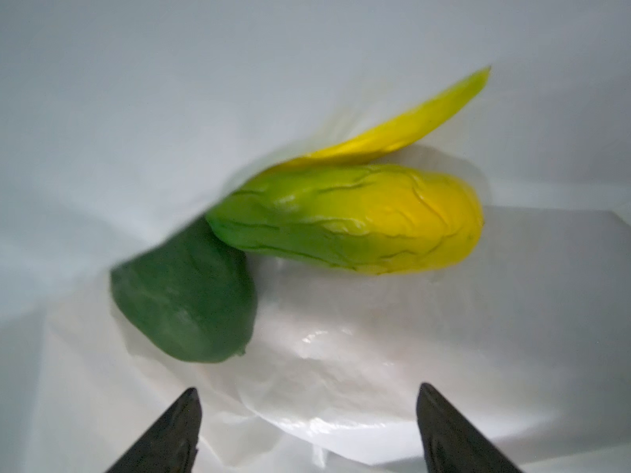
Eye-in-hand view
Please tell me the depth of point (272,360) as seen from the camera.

Somewhere near 6.5 in.

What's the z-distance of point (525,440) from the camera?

Approximately 5.2 in.

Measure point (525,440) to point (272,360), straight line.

That's roughly 5.4 in.

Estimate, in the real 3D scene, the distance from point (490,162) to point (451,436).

Roughly 4.8 in.

